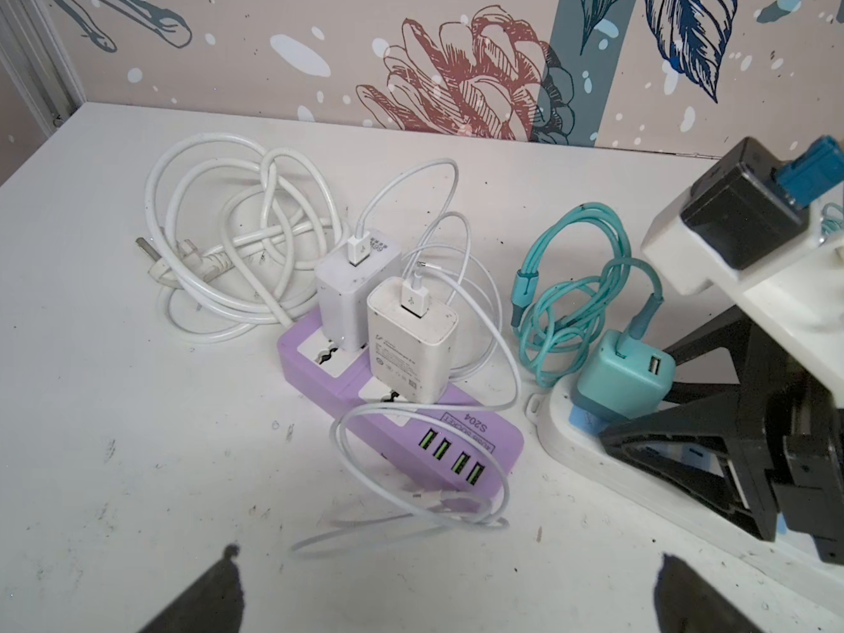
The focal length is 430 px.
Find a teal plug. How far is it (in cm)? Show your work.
Location: (622, 385)
Edges: (605, 419), (643, 343)
Apparent size = sqrt((643 - 605)^2 + (419 - 343)^2) = 85 px
Real size: about 4.7 cm
Distance from the camera = focal length * real size / apparent size = 430 * 4.7 / 85 = 23.8 cm
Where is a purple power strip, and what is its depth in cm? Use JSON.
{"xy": [441, 466], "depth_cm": 22.9}
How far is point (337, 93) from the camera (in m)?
0.51
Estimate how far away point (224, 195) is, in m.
0.39
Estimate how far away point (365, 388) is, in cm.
25.1
